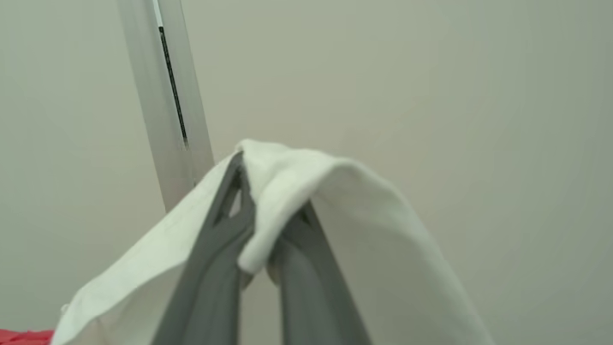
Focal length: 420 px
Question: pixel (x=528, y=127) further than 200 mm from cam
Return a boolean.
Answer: true

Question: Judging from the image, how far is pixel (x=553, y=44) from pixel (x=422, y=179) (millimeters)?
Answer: 170 mm

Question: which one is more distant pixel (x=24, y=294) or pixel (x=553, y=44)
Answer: pixel (x=24, y=294)

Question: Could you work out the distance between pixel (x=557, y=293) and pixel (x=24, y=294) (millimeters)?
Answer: 692 mm

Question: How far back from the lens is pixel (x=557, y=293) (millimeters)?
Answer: 451 mm

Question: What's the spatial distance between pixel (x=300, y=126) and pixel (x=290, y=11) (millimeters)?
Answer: 124 mm

